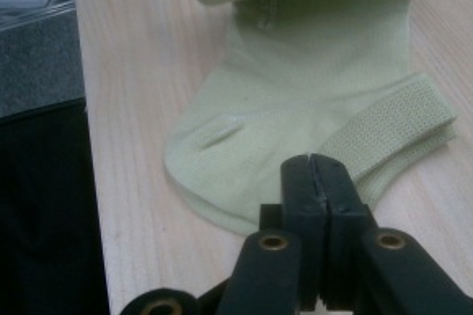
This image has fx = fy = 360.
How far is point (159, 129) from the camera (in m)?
0.139
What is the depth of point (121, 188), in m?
0.128
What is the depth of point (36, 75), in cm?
95.9
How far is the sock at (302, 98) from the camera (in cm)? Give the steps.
Physical span: about 9.5 cm
Opposite edges: (194, 98), (441, 98)
Apparent span = 441 - 194 = 247 px
Depth = focal length * physical span / apparent span = 360 * 9.5 / 247 = 13.8 cm
